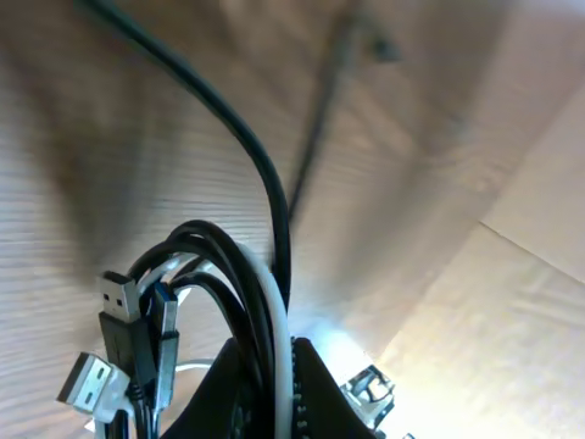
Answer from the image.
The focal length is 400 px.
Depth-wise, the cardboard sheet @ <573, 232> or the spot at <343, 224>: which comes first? The spot at <343, 224>.
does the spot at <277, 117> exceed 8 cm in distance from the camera Yes.
